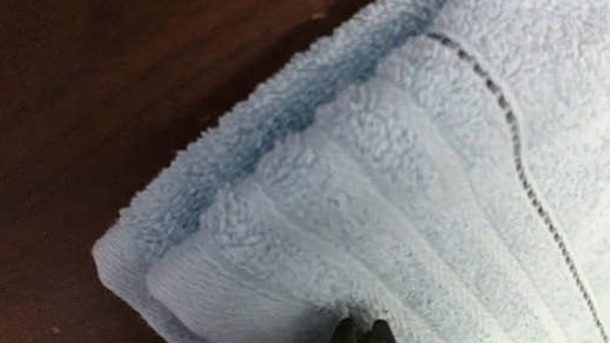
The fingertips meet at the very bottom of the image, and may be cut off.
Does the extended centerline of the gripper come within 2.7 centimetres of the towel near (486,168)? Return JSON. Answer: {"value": false}
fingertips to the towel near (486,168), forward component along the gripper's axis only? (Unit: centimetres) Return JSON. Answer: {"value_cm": 1.6}
